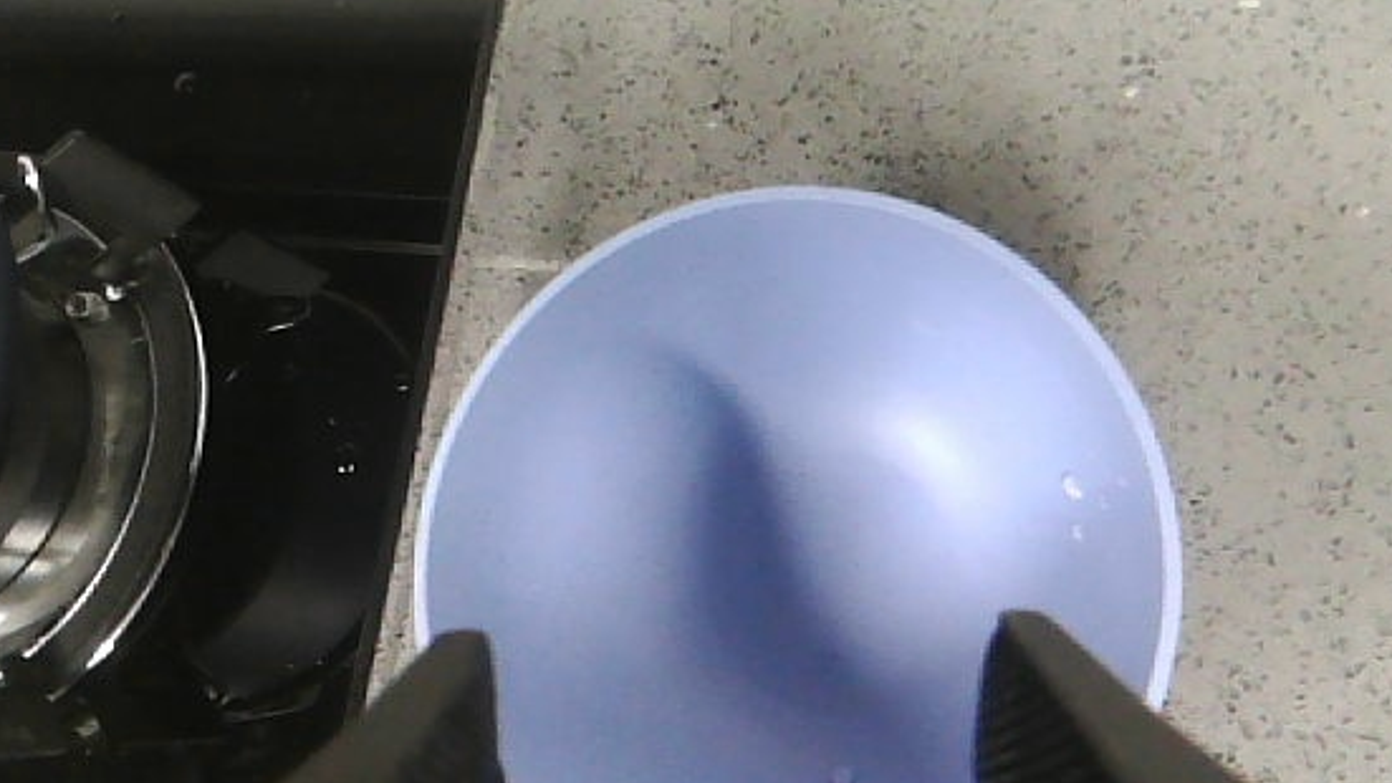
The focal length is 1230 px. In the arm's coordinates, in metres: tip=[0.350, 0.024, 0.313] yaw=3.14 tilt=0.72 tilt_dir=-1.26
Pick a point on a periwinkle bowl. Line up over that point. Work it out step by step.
Periwinkle bowl: at (802, 556)
Where the gripper would land: (950, 742)
Offset right in the picture: about -0.033 m
Offset up in the picture: about 0.044 m
Picture right, in the arm's axes = (cos(yaw), sin(yaw)) = (cos(3.14), sin(3.14)) = (-1.000, 0.002)
Picture up, in the arm's axes = (-sin(yaw), cos(yaw)) = (-0.002, -1.000)
Move = offset right * picture right + offset up * picture up = -0.033 * (-1.000, 0.002) + 0.044 * (-0.002, -1.000) = (0.033, -0.044) m
Goal = tip + move = (0.350, 0.024) + (0.033, -0.044) = (0.383, -0.020) m
Distance to move = sqrt(0.033^2 + (-0.044)^2) = 0.055 m
Lined up before moving (within 0.02 m)? 0.055 >= 0.02, so no
